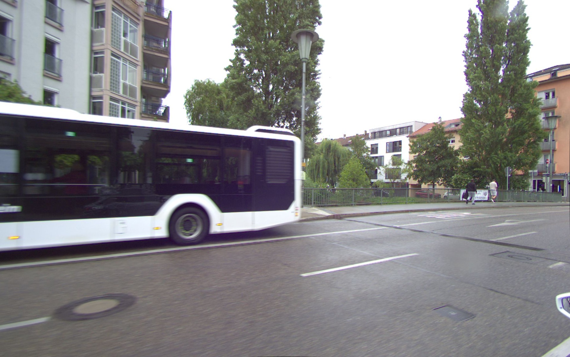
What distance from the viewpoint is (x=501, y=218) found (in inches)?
452

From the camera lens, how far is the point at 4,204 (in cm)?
551

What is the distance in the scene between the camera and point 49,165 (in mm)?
5999

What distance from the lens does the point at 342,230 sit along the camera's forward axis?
8912mm

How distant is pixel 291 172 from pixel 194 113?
2795 cm

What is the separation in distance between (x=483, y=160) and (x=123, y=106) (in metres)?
40.2

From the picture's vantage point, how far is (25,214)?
5.68 metres

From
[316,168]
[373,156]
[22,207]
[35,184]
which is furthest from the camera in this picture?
[373,156]

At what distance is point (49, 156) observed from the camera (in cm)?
591

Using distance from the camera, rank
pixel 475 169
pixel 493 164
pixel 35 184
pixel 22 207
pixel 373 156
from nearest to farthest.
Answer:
pixel 22 207
pixel 35 184
pixel 493 164
pixel 475 169
pixel 373 156

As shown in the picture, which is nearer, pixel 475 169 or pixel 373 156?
pixel 475 169

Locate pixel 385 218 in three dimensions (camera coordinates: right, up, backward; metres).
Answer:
(3.88, -1.44, -11.49)

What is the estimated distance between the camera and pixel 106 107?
1834cm

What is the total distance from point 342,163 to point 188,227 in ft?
171

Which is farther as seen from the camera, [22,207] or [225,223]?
[225,223]

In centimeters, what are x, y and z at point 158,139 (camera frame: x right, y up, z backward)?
(-309, 95, -699)

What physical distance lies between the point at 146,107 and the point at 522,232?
27.1 m

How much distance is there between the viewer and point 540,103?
136 feet

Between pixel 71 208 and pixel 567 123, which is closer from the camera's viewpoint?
pixel 71 208

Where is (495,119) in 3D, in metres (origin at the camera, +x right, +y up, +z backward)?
(26.68, 7.54, -37.37)

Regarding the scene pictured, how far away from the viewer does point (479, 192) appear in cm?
2387

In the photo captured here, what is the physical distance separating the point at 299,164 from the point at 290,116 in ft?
35.7

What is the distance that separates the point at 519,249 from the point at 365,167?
2031 inches
